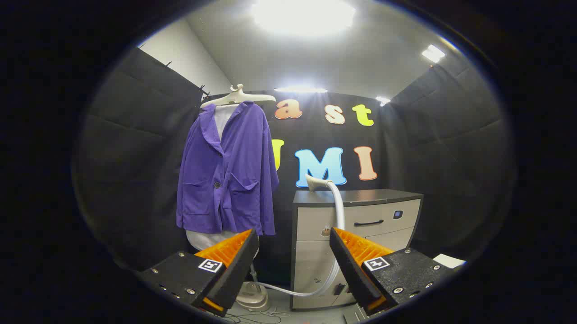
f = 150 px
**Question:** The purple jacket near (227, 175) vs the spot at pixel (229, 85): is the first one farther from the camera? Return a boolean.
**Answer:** False

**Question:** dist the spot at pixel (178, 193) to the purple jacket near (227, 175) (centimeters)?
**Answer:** Best guess: 26.4 centimeters.

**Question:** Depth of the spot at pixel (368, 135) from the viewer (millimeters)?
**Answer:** Somewhere near 1063 millimeters.

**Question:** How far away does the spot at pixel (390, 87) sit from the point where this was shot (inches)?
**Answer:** 86.0 inches, roughly.

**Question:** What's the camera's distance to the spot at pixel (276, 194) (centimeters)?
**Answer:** It's roughly 100.1 centimeters from the lens.

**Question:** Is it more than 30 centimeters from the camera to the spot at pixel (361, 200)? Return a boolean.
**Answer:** True

